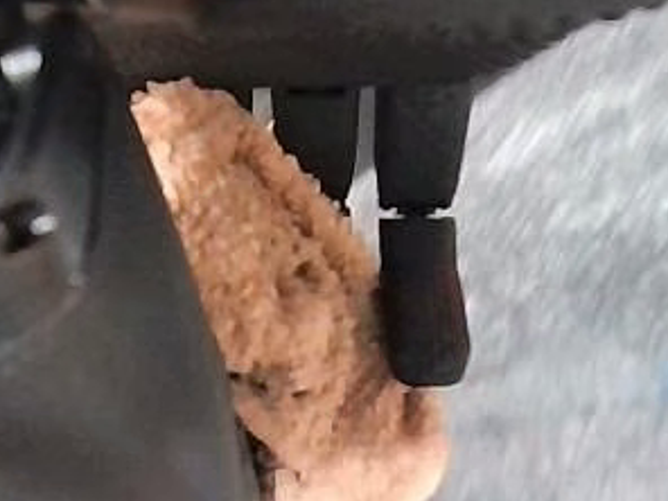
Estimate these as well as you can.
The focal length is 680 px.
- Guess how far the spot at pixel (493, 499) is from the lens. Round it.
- ~51 cm.
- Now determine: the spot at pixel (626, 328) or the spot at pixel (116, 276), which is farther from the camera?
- The spot at pixel (626, 328).
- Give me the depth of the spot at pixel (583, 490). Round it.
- ~48 cm.
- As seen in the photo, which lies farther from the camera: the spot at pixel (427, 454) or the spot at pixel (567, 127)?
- The spot at pixel (567, 127).
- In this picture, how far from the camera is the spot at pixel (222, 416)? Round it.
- ~8 cm.
